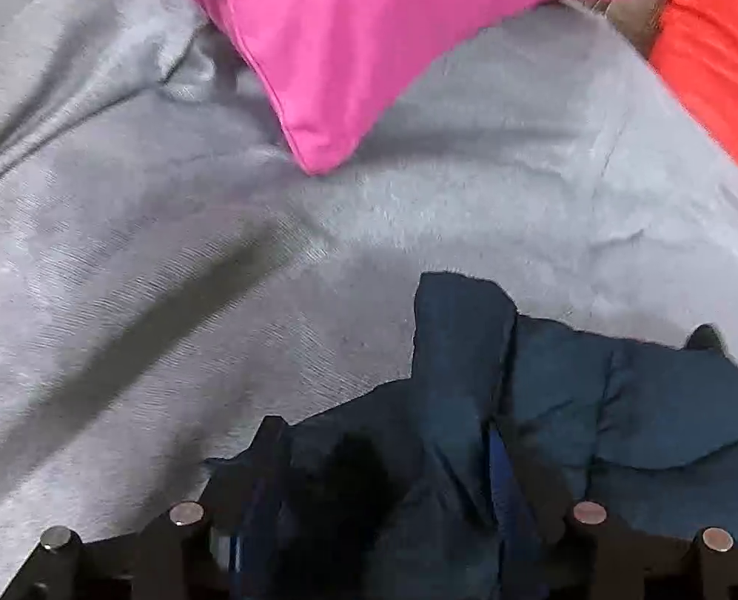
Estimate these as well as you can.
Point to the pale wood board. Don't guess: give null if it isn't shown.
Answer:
null
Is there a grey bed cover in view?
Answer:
Yes.
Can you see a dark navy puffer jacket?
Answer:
Yes.
